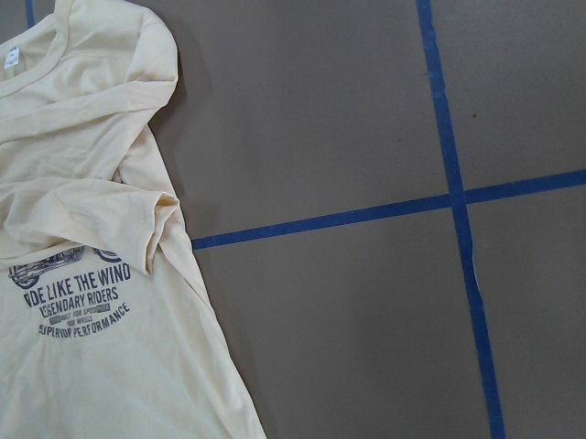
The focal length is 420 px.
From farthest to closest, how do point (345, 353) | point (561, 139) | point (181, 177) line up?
point (181, 177), point (345, 353), point (561, 139)

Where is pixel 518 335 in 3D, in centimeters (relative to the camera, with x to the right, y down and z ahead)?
(15.7, 8.2, 29.7)

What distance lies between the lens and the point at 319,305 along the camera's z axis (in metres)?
0.35

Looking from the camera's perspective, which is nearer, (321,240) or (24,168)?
(321,240)

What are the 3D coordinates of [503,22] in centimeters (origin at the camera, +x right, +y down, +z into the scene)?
(14.7, -13.8, 29.7)

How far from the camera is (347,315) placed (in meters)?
0.34

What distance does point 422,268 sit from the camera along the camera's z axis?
31.9 centimetres

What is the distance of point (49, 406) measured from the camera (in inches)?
17.99

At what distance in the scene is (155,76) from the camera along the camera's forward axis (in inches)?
14.77

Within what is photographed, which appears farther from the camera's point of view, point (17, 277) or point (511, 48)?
point (17, 277)

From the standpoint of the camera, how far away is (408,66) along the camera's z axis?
0.32 m

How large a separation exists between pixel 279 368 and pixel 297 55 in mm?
265

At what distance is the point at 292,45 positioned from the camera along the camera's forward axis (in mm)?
354

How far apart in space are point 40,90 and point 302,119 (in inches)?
11.90

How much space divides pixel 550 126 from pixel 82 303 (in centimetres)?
44.9

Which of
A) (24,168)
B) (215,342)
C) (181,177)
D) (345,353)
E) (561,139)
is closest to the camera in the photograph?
(561,139)

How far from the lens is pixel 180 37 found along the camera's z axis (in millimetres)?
393

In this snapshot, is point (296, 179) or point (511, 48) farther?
point (296, 179)

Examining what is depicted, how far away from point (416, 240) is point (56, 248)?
36.2cm

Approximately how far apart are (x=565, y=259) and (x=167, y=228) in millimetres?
316

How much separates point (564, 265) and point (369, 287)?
0.13 m

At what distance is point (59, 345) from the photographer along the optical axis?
45.1cm

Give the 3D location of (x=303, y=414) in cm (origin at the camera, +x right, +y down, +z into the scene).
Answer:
(0.8, 16.5, 35.5)
